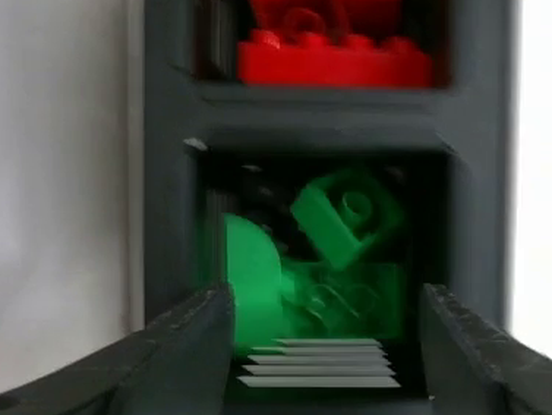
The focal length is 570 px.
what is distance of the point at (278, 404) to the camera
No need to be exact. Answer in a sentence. Looking through the camera, the point at (278, 404) is about 7 inches away.
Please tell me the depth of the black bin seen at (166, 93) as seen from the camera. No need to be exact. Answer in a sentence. From the viewpoint of this photo, the black bin seen at (166, 93) is 7 inches away.
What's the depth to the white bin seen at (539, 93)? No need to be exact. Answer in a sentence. The z-distance from the camera to the white bin seen at (539, 93) is 6 inches.
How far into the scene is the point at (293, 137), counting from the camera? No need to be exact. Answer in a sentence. The estimated depth of the point at (293, 137) from the camera is 7 inches.
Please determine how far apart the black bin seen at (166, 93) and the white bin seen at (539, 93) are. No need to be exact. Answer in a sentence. The segment joining the black bin seen at (166, 93) and the white bin seen at (539, 93) has a length of 4 inches.
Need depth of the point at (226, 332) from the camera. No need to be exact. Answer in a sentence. The distance from the camera to the point at (226, 332) comes out to 6 inches.
